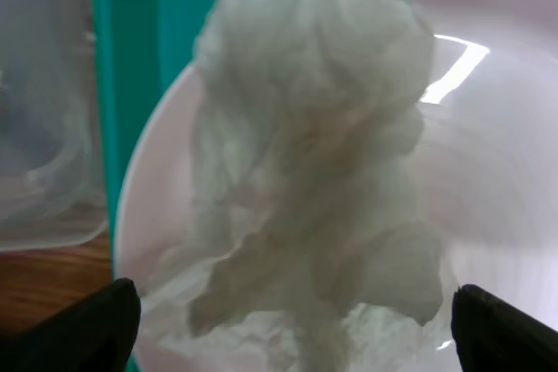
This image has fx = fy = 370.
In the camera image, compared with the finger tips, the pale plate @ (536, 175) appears higher.
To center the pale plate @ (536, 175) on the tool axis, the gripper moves 76 mm to the right and 20 mm up.
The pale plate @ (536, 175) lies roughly 85 mm from the fingertips.
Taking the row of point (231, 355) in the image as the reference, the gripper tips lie above it.
